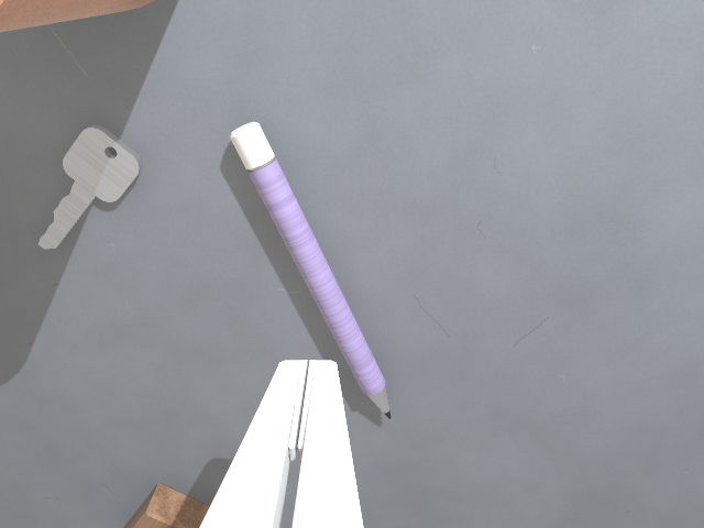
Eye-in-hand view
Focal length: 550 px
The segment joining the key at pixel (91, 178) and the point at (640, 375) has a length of 21.8cm.
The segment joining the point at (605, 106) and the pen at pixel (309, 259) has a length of 10.6cm.
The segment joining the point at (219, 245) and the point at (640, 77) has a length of 14.7cm.
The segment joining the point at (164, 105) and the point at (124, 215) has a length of 4.3cm.
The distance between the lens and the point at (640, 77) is 16.6cm.
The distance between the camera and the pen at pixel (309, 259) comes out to 18.8cm.
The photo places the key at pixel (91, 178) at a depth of 18.4cm.
